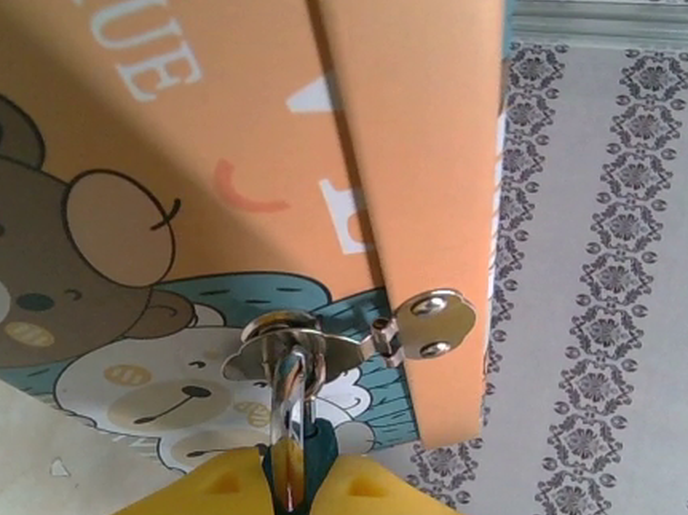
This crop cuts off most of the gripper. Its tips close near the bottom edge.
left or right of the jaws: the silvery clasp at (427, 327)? right
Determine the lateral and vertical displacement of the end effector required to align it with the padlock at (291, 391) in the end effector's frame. 0.0 cm to the left, then 2.0 cm up
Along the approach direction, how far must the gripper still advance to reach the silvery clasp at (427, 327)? 0.8 cm
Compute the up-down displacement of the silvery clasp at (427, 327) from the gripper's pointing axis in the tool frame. 2.4 cm up
